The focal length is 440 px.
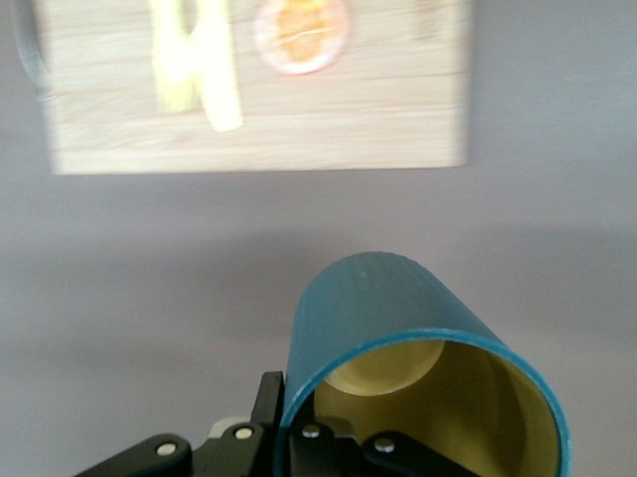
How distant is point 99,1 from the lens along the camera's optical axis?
0.335 m

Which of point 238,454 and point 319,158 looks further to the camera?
point 319,158

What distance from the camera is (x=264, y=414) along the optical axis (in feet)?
0.426

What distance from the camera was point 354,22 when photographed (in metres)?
0.309

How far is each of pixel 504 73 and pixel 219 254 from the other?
0.262 metres

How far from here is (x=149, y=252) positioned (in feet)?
1.274

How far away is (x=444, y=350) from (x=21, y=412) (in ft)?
1.512

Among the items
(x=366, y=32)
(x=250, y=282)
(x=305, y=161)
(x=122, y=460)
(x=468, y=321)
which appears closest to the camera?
(x=122, y=460)

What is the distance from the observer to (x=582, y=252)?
32.7cm

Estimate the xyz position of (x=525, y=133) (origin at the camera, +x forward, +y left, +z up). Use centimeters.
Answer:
(31.7, -15.0, 7.6)

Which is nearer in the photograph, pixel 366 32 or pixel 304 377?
pixel 304 377

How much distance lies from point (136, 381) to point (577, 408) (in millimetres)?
387

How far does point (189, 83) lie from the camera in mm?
336

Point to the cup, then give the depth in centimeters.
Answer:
(406, 354), 21.2 centimeters

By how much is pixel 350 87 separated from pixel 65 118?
0.240 m

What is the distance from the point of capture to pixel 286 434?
0.122 m

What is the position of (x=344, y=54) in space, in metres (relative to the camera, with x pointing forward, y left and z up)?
(0.314, -0.019, 0.132)

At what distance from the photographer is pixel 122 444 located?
1.442 ft
